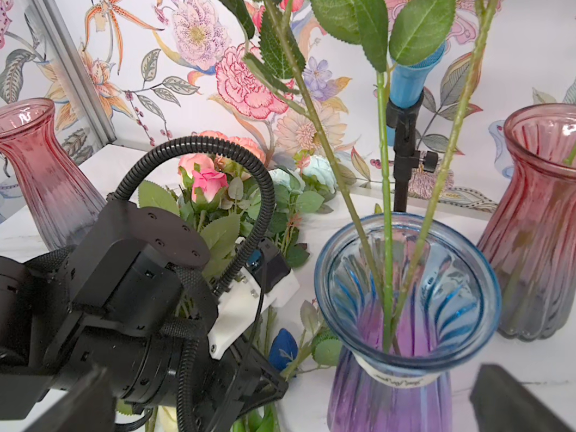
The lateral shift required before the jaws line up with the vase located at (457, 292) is 0.10 m right.
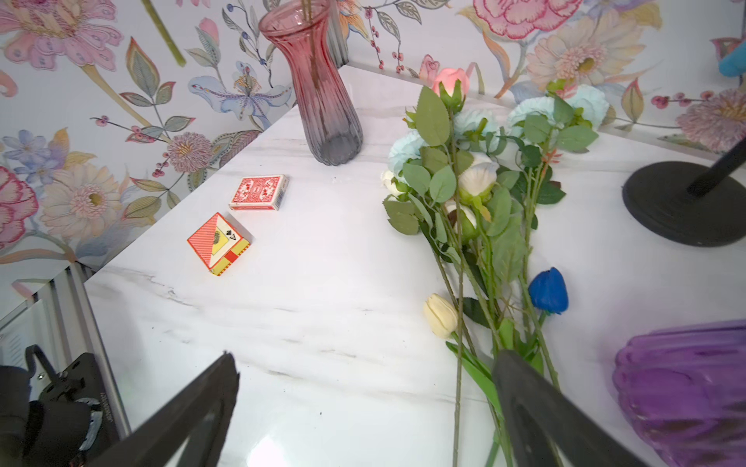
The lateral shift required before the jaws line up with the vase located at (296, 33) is 0.09 m left.
